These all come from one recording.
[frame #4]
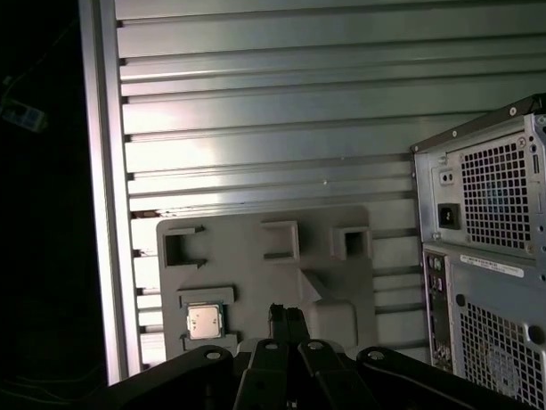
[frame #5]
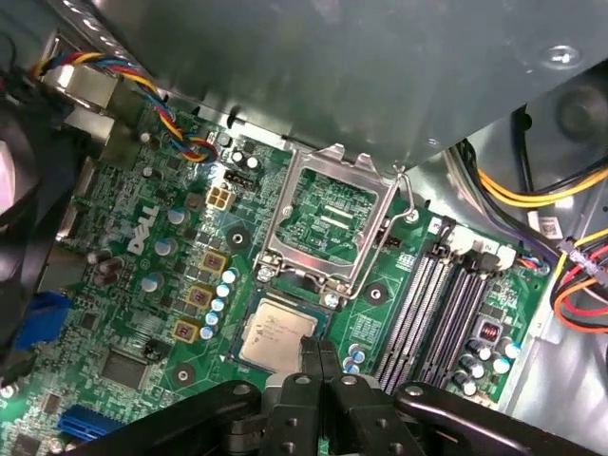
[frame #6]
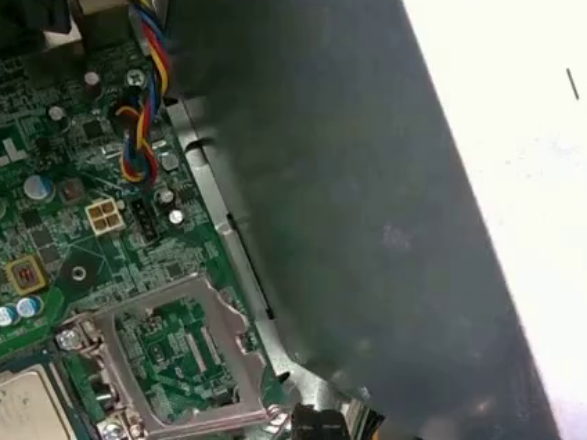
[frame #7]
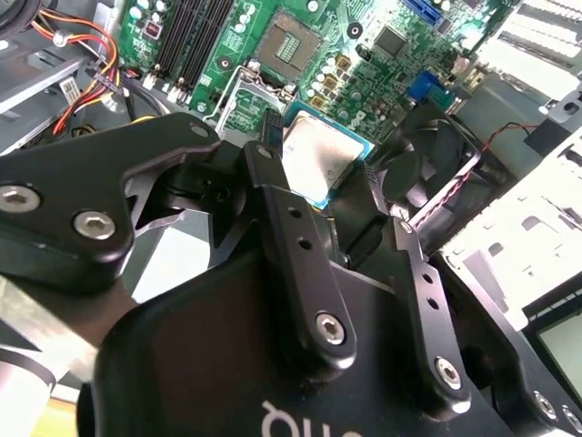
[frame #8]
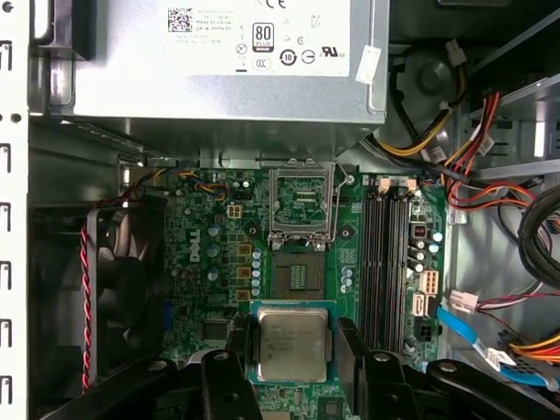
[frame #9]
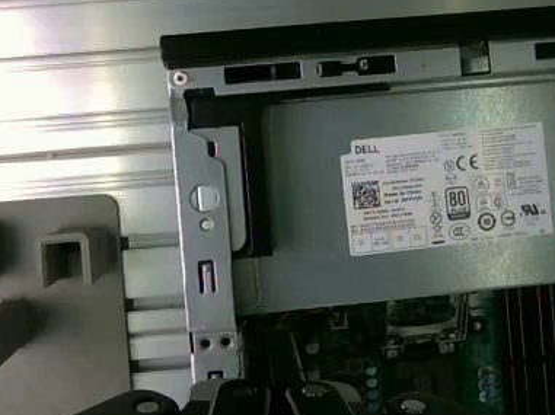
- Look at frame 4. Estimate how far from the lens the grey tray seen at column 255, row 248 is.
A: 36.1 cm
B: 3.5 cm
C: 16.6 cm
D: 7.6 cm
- A
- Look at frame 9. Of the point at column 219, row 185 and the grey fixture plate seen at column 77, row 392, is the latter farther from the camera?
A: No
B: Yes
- B
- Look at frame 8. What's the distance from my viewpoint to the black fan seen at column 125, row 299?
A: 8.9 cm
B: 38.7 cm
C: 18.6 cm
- C
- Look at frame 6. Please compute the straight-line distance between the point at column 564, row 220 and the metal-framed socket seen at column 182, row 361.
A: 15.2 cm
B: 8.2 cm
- A
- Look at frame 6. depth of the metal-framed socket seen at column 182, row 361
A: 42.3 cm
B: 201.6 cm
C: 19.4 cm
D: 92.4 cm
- C
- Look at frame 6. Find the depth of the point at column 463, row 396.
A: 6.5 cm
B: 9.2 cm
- B
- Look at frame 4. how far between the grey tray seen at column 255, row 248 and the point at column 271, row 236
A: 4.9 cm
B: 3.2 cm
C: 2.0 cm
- C
